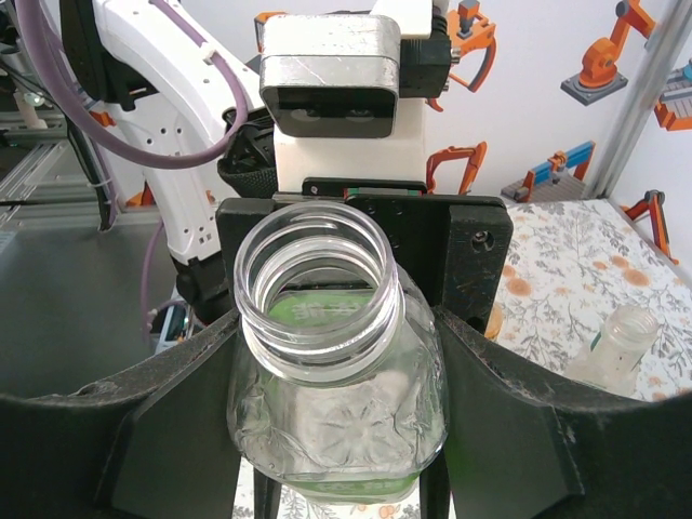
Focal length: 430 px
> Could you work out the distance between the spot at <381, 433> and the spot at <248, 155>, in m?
Approx. 0.194 m
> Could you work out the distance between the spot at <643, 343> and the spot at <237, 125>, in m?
Approx. 0.389 m
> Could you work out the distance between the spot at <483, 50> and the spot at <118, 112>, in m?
Approx. 0.588 m
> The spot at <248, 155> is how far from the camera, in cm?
Approx. 25.6 cm
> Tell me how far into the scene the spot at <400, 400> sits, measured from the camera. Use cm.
Approx. 11.1 cm
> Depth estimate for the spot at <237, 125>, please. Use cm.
Approx. 27.5 cm
